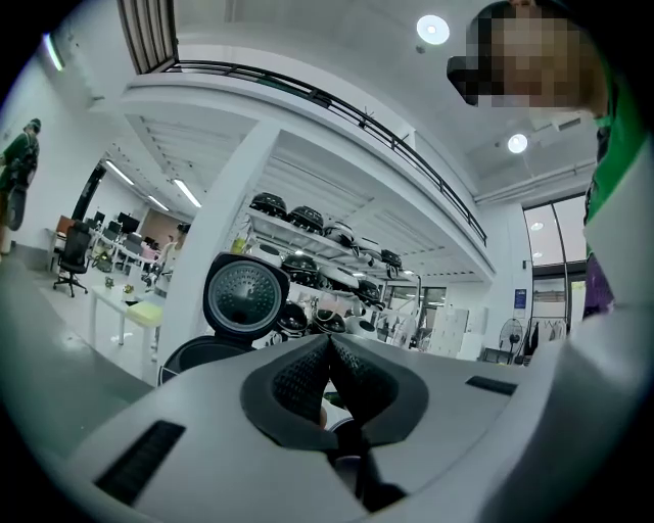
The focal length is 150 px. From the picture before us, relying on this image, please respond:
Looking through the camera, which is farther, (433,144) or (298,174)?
(433,144)

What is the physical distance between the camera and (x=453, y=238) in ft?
6.546

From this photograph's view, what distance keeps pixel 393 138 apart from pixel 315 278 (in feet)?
8.276

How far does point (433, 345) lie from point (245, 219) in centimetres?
518.8

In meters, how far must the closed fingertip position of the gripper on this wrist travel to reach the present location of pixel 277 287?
0.422

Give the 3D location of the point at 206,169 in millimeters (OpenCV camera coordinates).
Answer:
(-2289, -1738, 2235)

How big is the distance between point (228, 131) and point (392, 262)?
2.560 m

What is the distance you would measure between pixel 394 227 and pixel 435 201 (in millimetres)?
1001

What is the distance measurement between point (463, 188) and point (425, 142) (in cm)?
182.8

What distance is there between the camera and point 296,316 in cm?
126.1

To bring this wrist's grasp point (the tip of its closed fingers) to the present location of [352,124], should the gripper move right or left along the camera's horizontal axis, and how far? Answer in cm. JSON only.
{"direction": "right", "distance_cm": 24.5}

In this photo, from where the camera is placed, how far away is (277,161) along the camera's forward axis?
6.182 ft

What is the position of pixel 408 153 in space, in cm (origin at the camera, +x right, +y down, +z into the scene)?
(138.6, -184.0, 217.2)

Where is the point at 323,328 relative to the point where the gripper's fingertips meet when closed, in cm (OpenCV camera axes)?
(-4.6, 55.8, 120.7)

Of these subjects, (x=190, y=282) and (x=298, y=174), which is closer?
(x=190, y=282)

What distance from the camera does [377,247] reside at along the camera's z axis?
1.471m

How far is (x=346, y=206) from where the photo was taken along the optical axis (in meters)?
2.573

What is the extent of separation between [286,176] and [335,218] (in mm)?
1274

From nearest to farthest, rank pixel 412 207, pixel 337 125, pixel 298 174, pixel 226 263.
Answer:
pixel 226 263 < pixel 337 125 < pixel 412 207 < pixel 298 174

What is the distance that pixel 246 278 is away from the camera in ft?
1.511

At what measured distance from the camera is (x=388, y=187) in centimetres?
152.1

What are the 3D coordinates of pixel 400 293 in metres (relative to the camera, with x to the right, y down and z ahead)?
(3.029, 1.398, 6.045)

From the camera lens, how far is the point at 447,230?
76.16 inches

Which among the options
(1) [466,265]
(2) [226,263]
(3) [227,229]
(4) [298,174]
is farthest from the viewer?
(1) [466,265]

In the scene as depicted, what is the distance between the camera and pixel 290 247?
177.7cm

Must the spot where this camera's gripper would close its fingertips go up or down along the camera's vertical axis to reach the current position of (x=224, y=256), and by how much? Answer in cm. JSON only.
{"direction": "up", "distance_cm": 6.4}

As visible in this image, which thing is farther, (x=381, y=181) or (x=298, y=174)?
(x=298, y=174)
